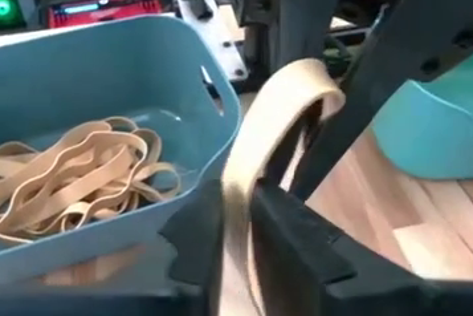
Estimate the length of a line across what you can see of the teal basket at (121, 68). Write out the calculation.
True span ≈ 20.3 cm
Opposite edges: (19, 43), (72, 263)
Span in the image = √((72 - 19)² + (263 - 43)²) = 226 px
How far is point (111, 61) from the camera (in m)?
0.434
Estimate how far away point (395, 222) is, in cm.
39.5
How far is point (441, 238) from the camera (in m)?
0.383
